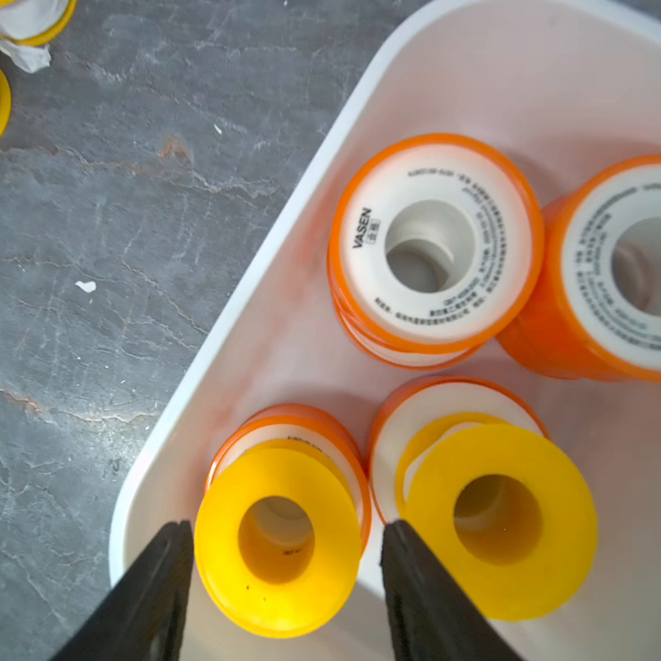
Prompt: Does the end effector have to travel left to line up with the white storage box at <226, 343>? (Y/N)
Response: Y.

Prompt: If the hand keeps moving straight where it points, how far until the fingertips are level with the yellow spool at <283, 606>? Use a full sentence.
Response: The forward offset of the yellow spool at <283, 606> from the gripper's fingertips along the approach axis is 1.0 centimeters.

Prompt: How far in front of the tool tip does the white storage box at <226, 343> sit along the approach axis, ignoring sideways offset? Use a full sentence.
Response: The gripper's remaining advance to be level with the white storage box at <226, 343> is 4.7 centimeters.

